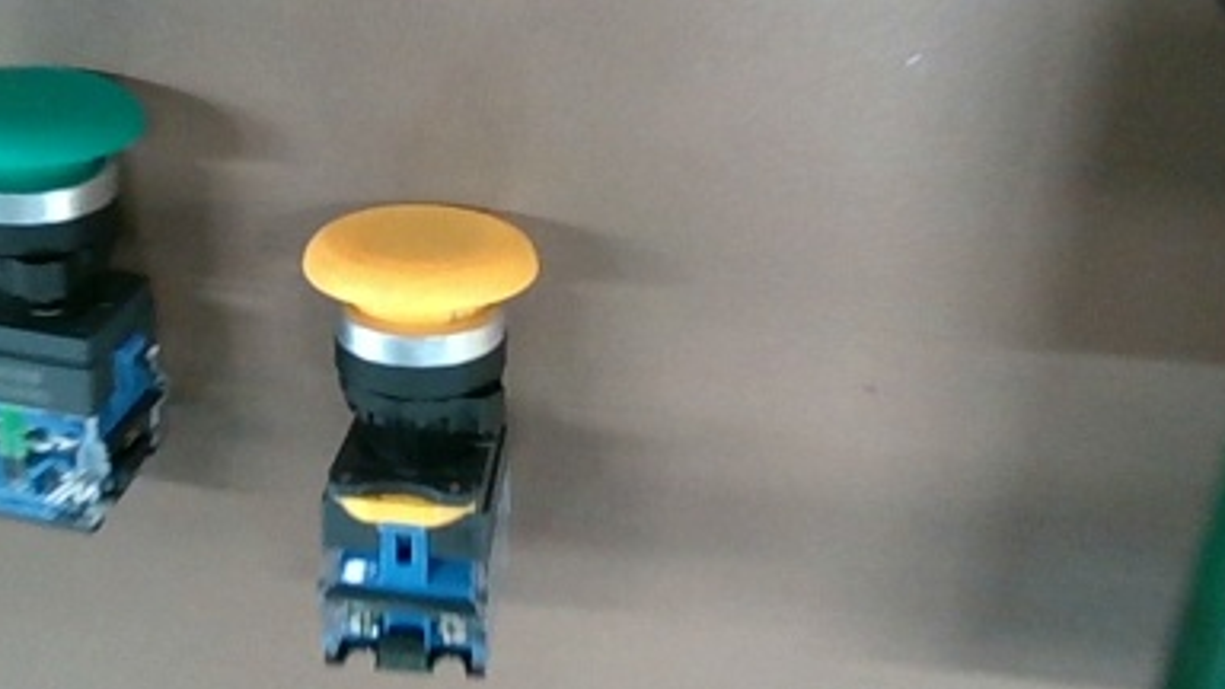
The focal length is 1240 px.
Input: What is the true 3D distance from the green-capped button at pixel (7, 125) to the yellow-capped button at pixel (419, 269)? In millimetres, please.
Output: approximately 71 mm
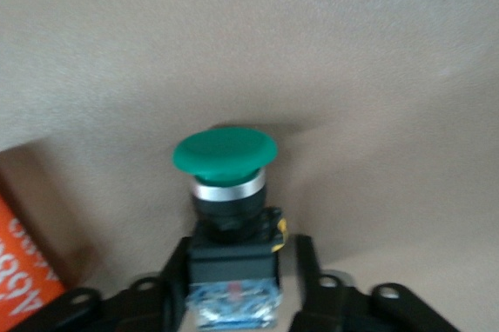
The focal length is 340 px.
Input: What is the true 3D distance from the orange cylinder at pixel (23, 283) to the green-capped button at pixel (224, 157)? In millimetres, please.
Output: approximately 101 mm
